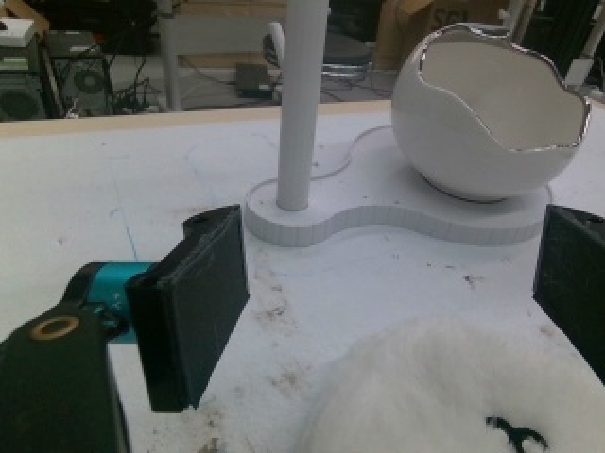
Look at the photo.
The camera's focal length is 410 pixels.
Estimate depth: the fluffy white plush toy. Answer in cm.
Roughly 18.3 centimeters.
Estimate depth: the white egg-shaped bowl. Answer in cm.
Roughly 33.4 centimeters.
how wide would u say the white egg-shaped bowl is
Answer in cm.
Maybe 12.4 centimeters.
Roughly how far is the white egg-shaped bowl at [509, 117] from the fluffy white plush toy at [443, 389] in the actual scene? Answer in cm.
Roughly 23.8 centimeters.
